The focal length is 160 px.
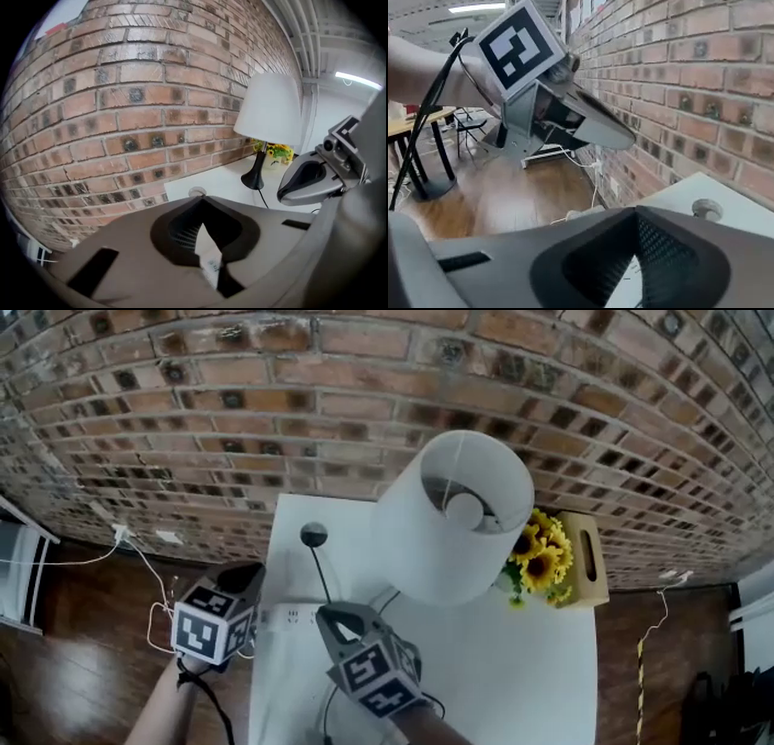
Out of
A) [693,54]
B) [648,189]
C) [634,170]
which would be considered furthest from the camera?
[634,170]

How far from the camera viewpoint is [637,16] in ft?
1.339

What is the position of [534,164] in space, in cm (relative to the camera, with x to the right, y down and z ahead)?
(-52.4, 11.5, 196.2)

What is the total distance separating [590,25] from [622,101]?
0.609 m

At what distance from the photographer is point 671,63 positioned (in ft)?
1.095

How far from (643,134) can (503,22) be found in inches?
20.43

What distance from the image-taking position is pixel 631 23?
0.454 metres

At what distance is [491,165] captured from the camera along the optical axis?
2039 mm

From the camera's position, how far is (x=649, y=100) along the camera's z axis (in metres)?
0.462

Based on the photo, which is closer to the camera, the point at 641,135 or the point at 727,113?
the point at 727,113

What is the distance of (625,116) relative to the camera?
0.643m

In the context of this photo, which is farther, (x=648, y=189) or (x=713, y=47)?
(x=648, y=189)

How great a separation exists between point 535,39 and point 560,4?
226.3cm

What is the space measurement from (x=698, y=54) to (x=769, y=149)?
247mm

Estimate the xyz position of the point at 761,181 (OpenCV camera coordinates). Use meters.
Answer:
(0.312, 0.071, 0.186)

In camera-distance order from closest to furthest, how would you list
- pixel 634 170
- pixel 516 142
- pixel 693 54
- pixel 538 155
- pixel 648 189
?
pixel 516 142
pixel 693 54
pixel 648 189
pixel 634 170
pixel 538 155

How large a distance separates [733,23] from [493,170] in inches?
87.47

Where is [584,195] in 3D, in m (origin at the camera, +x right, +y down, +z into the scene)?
(0.016, 0.352, 1.448)

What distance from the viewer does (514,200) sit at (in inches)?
58.16

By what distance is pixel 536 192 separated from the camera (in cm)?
154.7

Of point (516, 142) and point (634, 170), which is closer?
point (516, 142)

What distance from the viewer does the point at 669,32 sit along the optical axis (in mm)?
305

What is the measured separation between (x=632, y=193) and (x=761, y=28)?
743mm
